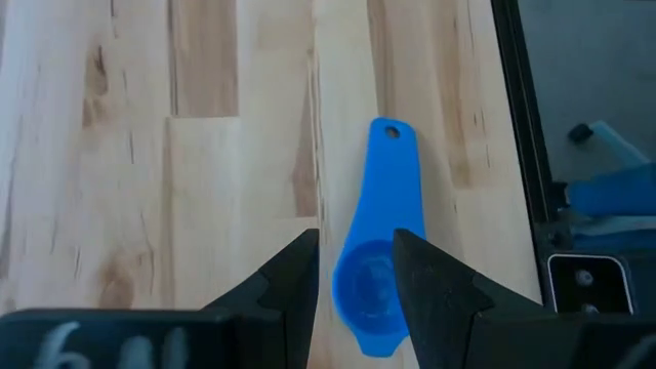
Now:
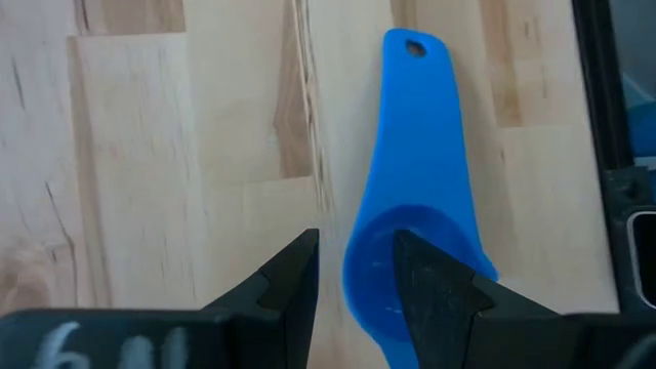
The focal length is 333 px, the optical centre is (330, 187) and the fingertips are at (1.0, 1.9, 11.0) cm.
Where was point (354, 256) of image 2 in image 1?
[342, 275]
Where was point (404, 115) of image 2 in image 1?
[381, 178]
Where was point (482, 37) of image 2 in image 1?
[442, 124]
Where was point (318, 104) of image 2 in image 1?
[323, 166]
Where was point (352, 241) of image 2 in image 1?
[339, 264]
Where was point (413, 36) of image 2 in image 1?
[391, 123]
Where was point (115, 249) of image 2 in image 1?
[179, 258]
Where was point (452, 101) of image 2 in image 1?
[415, 170]
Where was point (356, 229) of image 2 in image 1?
[343, 254]
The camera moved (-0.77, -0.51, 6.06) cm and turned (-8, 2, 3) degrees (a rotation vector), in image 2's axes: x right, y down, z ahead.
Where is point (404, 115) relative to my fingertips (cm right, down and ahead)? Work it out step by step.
Same point in image 1: (381, 178)
Lens distortion: small
Without the rotation = (381, 178) rotated by (8, -2, -3) degrees = (368, 129)
Shift in x = 368 - 404 = -36 px
Pixels from centre = 368 - 330 = 38 px
Depth = (focal length * move right - pixels from centre * move ahead) / shift = (333 * (-0.77) - 38 * 6.06) / (-36) = (-256.41 - 230.28) / (-36) = -486.69 / (-36) = 13.5 cm
Right of the camera = (x - centre x) * depth / focal length = (404 - 330) * 13.5 / 333 = 3.0 cm
Down from the camera = (y - centre y) * depth / focal length = (115 - 187) * 13.5 / 333 = -2.9 cm
From the fingertips = (right, down, depth) - fingertips = (3.0, -2.9, 13.5) - (1.0, 1.9, 11.0) = (2.0, -4.8, 2.5) cm
Between the fingers? no
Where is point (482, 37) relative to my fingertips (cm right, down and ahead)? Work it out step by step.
Same point in image 1: (442, 124)
Lens distortion: small
Without the rotation = (442, 124) rotated by (8, -2, -3) degrees = (428, 69)
Shift in x = 428 - 482 = -54 px
Pixels from centre = 428 - 330 = 98 px
Depth = (focal length * move right - pixels from centre * move ahead) / shift = (333 * (-0.77) - 98 * 6.06) / (-54) = (-256.41 - 593.88) / (-54) = -850.29 / (-54) = 15.7 cm
Right of the camera = (x - centre x) * depth / focal length = (482 - 330) * 15.7 / 333 = 7.2 cm
Down from the camera = (y - centre y) * depth / focal length = (37 - 187) * 15.7 / 333 = -7.1 cm
From the fingertips = (right, down, depth) - fingertips = (7.2, -7.1, 15.7) - (1.0, 1.9, 11.0) = (6.2, -9.0, 4.7) cm
Between the fingers? no
